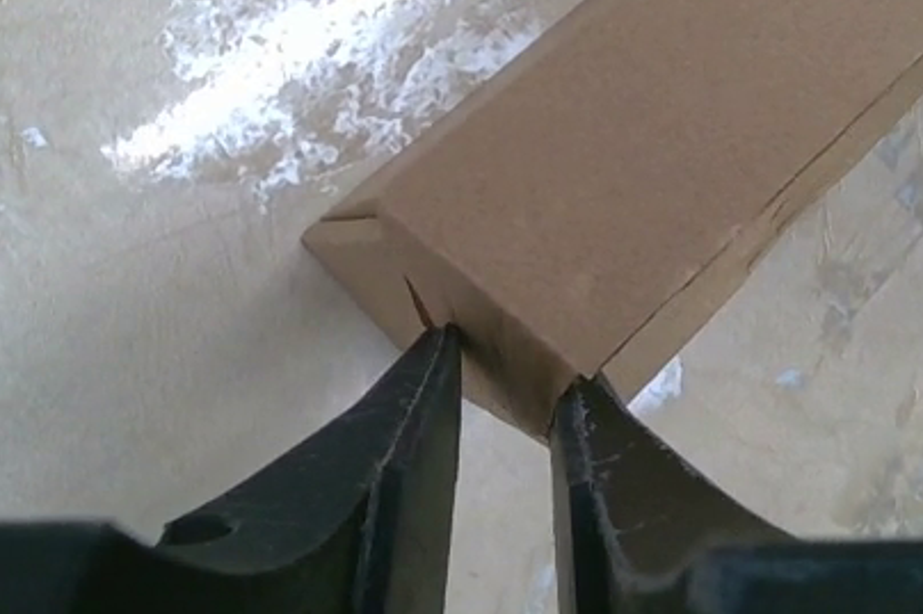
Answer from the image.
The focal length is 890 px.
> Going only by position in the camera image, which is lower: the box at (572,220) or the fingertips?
the fingertips
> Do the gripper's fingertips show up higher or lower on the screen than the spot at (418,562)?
higher
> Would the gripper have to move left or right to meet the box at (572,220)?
right
